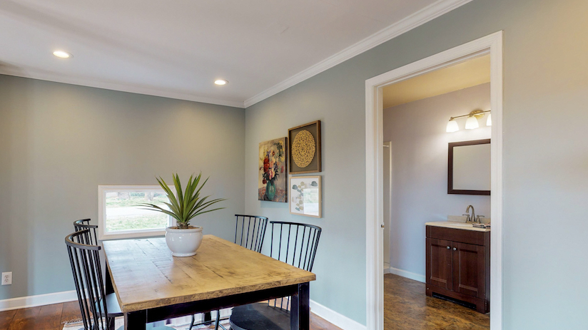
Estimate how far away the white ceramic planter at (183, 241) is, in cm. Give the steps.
Endpoints: (165, 237), (202, 237)
Physical size: about 22.2 cm
Size in pixels = 202 - 165 = 37 px
Focal length: about 330 px
Depth = focal length * physical size / size in pixels = 330 * 22.2 / 37 = 198.0 cm
